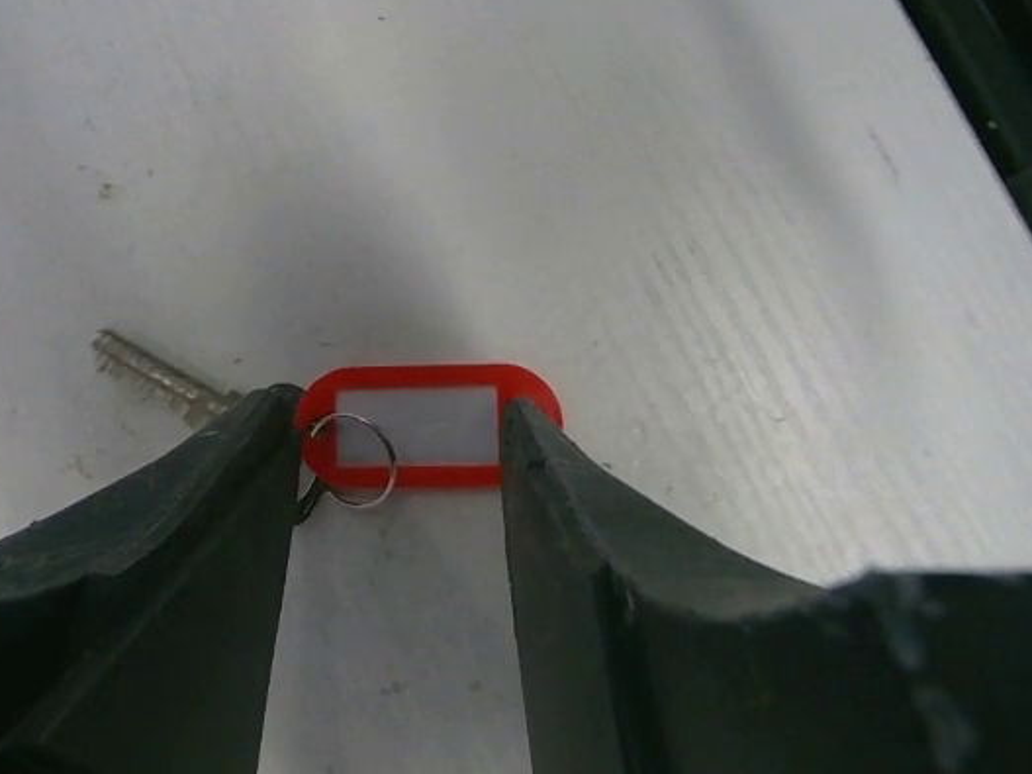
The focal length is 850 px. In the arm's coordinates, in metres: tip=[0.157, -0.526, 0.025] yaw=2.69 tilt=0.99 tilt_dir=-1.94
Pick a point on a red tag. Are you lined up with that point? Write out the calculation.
Red tag: pixel (329, 469)
Where the gripper would land, going straight down: (398, 409)
Error right in the picture ≈ -0.014 m
Error up in the picture ≈ -0.011 m
Picture right, in the arm's axes = (cos(yaw), sin(yaw)) = (cos(2.69), sin(2.69)) = (-0.900, 0.436)
Picture up, in the arm's axes = (-sin(yaw), cos(yaw)) = (-0.436, -0.900)
Move = error right × picture right + error up × picture up = -0.014 × (-0.900, 0.436) + (-0.011) × (-0.436, -0.900) = (0.017, 0.004) m
New position = tip + move = (0.157, -0.526) + (0.017, 0.004) = (0.174, -0.522) m
Length of the move = √(0.017² + 0.004²) = 0.017 m
Lined up (within 0.02 m)? 0.017 < 0.02, so yes
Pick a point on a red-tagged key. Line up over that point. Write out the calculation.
Red-tagged key: pixel (433, 406)
Where the gripper would land, going straight down: (398, 409)
Error right in the picture ≈ 0.006 m
Error up in the picture ≈ 0.001 m
Picture right, in the arm's axes = (cos(yaw), sin(yaw)) = (cos(2.69), sin(2.69)) = (-0.900, 0.436)
Picture up, in the arm's axes = (-sin(yaw), cos(yaw)) = (-0.436, -0.900)
Move = error right × picture right + error up × picture up = 0.006 × (-0.900, 0.436) + 0.001 × (-0.436, -0.900) = (-0.006, 0.002) m
New position = tip + move = (0.157, -0.526) + (-0.006, 0.002) = (0.151, -0.524) m
Length of the move = √((-0.006)² + 0.002²) = 0.006 m
Lined up before the move (within 0.02 m)? 0.006 < 0.02, so yes
